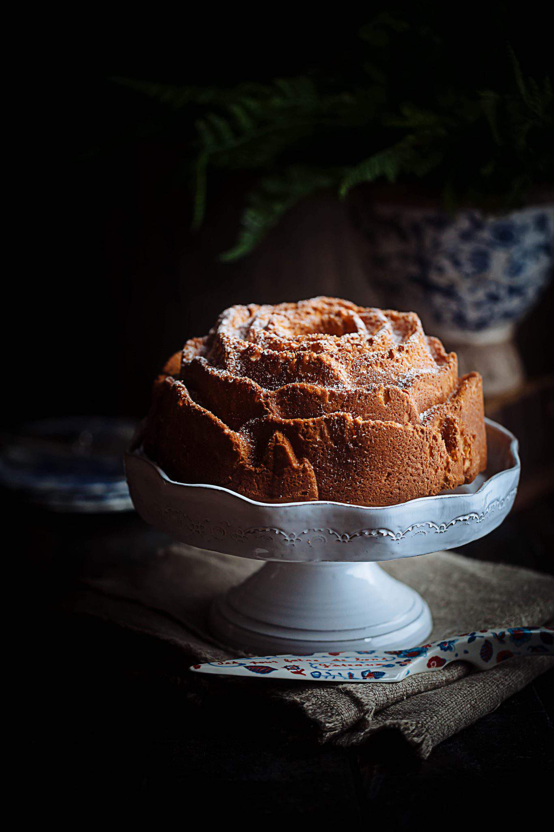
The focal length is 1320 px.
A straight line from point 417,681 to the white ceramic cake stand at 325,556 would be 108 mm long.
The bundt cake at 318,407 has a depth from the camera of 903 mm.
Relative to the camera, the pedestal foot of cake stand at 320,611 sits at a depth of 958 mm.
The actual distance between the pedestal foot of cake stand at 320,611 and the bundt cake at 318,407 is close to 158 mm.
The camera is separated from the white ceramic cake stand at 325,556 by 882 mm.
Measured from the camera, point 417,681 is 894 mm away.
